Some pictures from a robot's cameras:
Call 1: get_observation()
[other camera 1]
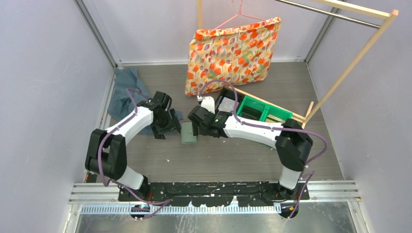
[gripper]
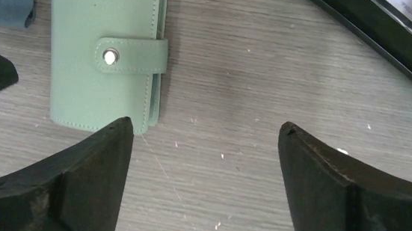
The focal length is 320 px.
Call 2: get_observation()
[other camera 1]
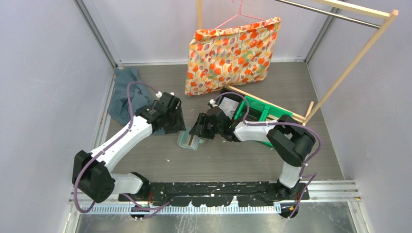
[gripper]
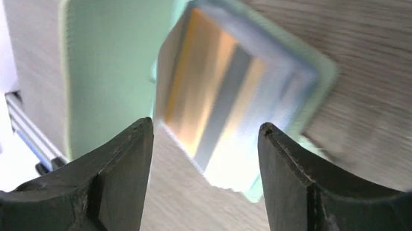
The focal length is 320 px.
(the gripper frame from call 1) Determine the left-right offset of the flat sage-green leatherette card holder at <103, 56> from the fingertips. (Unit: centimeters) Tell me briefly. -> Just about 6.2 centimeters left.
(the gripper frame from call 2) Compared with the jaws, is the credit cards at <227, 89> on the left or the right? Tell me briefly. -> Right, as far as I can tell.
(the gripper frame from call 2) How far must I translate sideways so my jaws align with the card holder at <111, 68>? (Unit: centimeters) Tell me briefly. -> Best guess: 4.6 centimeters left.
